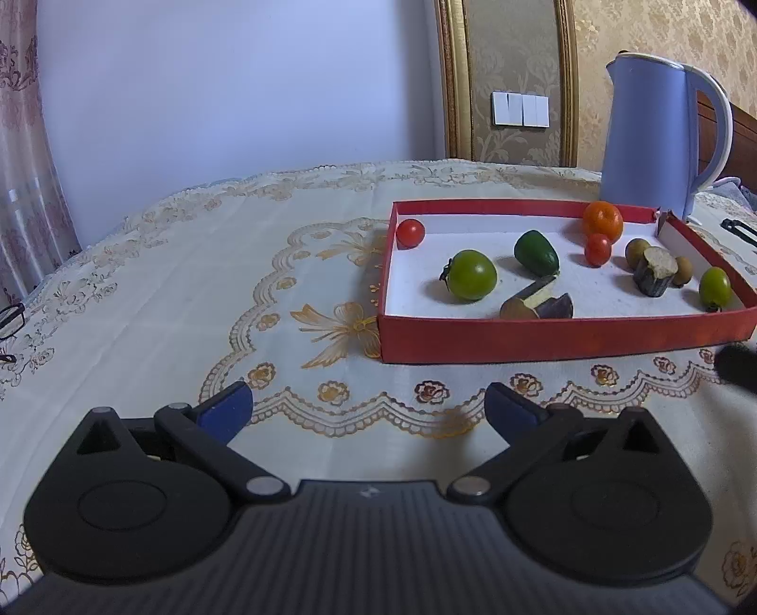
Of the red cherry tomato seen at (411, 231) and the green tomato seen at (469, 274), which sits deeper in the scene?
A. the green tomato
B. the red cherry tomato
B.

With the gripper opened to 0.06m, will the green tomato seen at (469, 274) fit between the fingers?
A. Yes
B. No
A.

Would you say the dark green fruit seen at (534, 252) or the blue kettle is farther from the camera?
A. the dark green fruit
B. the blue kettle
B.

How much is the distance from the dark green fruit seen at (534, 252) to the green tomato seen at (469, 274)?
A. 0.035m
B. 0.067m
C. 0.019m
B.

